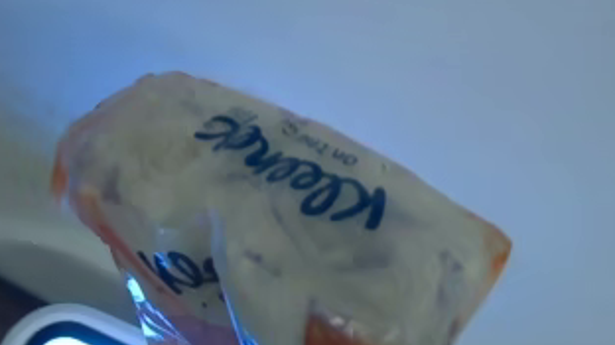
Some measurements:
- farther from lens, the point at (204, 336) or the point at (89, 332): The point at (89, 332).
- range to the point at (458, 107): 196 mm.
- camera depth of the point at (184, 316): 100 mm.
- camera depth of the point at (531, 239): 223 mm.
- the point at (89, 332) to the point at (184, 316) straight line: 168 mm.
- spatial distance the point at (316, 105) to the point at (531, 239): 89 mm.
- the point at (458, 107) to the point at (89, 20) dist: 125 mm.
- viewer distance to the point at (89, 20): 217 mm.
